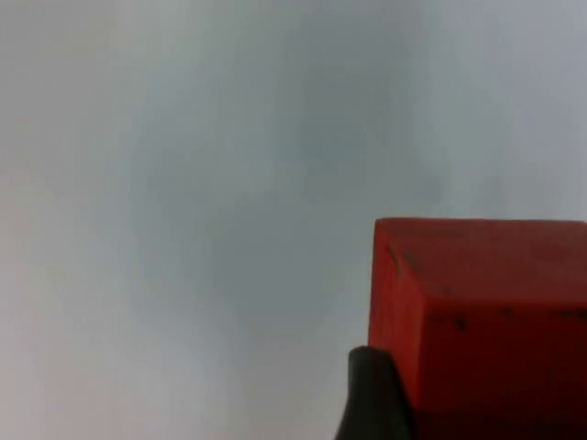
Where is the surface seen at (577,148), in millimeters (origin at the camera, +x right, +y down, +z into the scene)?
(112, -34, 222)

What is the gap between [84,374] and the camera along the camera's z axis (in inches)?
8.24

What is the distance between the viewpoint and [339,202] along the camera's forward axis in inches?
8.45

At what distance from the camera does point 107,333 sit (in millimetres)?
209

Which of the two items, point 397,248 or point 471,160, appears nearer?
point 397,248

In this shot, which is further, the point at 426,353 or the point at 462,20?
the point at 462,20

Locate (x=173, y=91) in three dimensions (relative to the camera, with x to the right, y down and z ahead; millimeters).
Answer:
(-43, -53, 204)

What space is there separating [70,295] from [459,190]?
153 millimetres

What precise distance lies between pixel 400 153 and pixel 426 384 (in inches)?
5.45

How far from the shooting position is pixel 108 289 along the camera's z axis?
0.208 m

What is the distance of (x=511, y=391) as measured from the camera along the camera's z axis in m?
0.089

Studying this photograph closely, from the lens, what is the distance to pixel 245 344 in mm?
215

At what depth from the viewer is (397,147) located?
8.46 inches

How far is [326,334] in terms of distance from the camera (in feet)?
0.716

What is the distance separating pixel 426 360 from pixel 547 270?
2.8 centimetres

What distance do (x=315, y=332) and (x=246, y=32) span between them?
0.115 meters

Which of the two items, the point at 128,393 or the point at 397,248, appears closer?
the point at 397,248

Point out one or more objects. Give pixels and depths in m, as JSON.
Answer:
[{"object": "red block", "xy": [481, 321], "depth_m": 0.087}]
